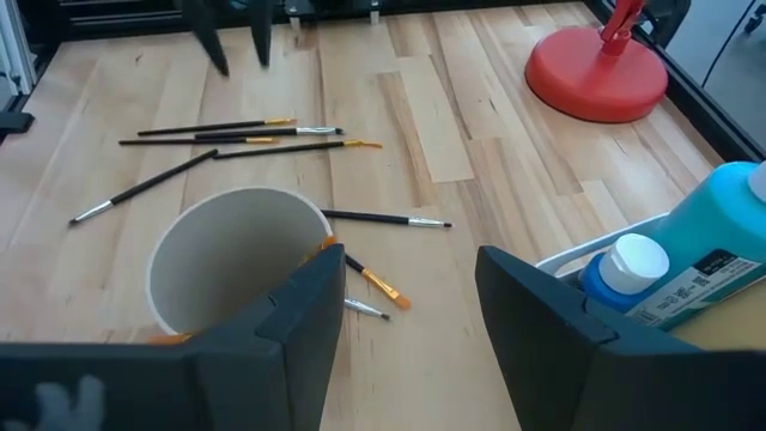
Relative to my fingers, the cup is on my left.
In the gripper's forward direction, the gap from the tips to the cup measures 10.5 centimetres.
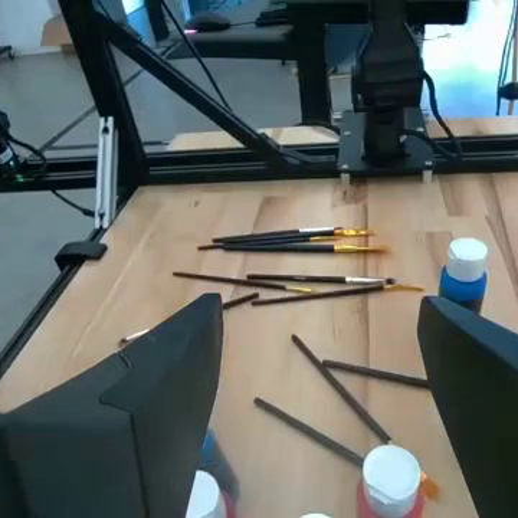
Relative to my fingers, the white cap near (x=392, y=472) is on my right.
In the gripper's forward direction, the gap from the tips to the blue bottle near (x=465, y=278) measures 22.0 centimetres.
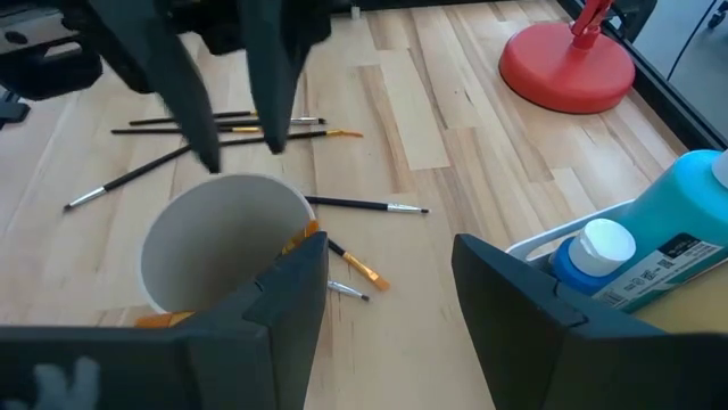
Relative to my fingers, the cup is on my left.
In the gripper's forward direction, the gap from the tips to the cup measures 10.3 centimetres.
